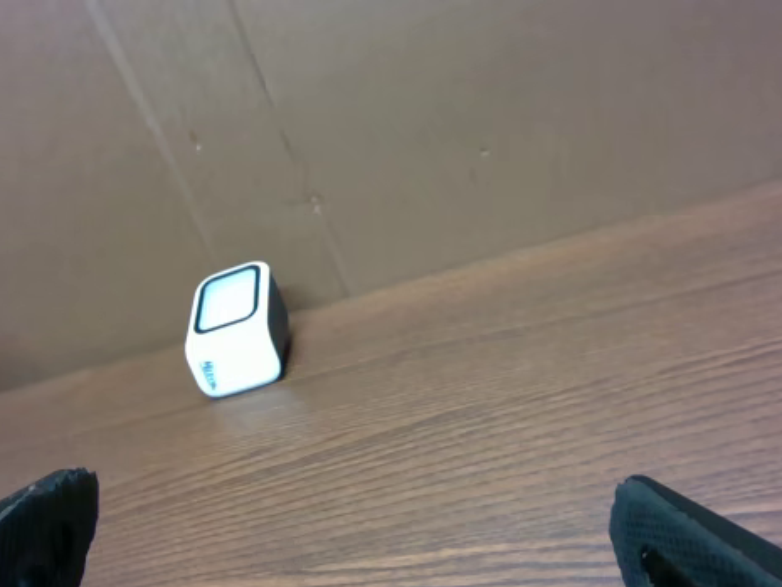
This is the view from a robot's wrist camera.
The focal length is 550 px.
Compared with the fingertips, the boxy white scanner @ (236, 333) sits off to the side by 0.115 m to the left.
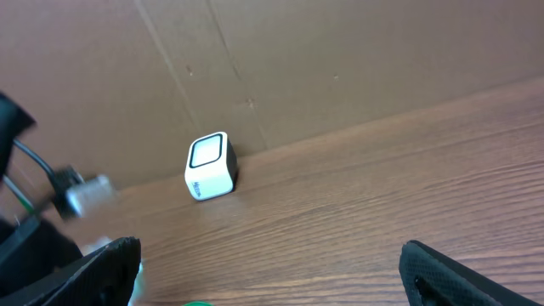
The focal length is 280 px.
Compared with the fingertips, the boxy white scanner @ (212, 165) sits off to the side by 0.111 m to the left.
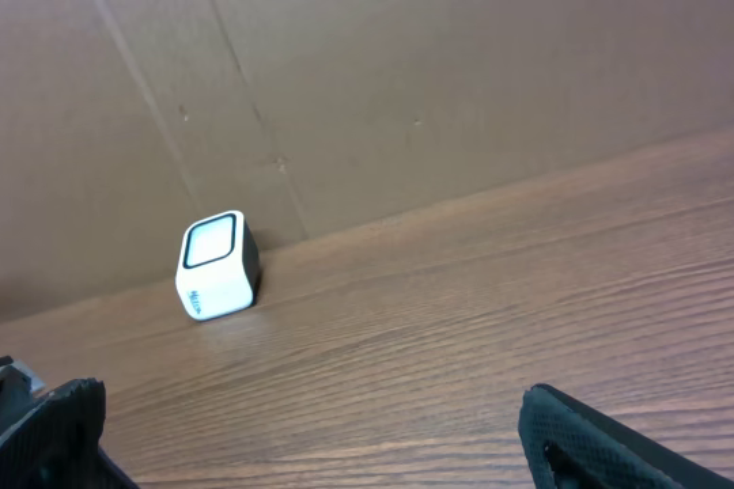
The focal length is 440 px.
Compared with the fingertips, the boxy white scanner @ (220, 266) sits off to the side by 0.110 m to the left.
